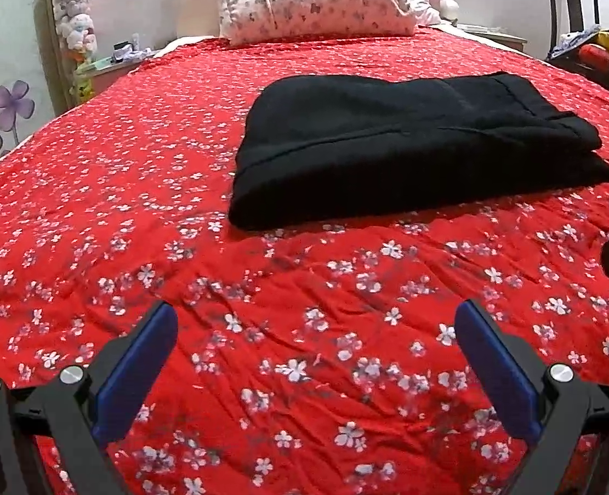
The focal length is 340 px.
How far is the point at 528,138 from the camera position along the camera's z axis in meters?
0.181

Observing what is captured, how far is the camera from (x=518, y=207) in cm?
18.4

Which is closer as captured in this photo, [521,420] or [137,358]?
[521,420]

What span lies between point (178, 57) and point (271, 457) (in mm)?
1235

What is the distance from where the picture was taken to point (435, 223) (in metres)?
0.178

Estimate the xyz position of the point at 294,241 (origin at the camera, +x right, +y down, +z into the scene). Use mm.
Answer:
(-5, -3, 175)

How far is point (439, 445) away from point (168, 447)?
10.0 centimetres

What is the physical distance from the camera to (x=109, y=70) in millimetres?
1339

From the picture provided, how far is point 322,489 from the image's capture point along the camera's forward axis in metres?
0.094

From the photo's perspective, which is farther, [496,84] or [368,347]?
[496,84]

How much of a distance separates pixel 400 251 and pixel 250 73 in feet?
2.150

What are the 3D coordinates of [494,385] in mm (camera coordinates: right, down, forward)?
(53, 41, 79)

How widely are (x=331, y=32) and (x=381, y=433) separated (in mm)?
1197

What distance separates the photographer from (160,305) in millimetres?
107

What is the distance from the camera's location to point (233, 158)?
1.011 ft

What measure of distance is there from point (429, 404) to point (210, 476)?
0.275ft

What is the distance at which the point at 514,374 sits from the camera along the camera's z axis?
69 millimetres

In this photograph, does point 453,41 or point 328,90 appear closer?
point 328,90

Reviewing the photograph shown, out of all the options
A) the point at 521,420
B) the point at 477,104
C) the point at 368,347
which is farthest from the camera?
the point at 477,104

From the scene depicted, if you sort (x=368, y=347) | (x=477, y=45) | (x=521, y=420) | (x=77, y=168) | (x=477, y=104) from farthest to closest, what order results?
(x=477, y=45)
(x=77, y=168)
(x=477, y=104)
(x=368, y=347)
(x=521, y=420)

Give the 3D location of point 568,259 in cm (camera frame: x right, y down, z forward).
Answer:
(15.2, 1.2, 15.2)

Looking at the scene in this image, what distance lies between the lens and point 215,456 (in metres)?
0.104

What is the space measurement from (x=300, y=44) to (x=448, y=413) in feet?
3.454
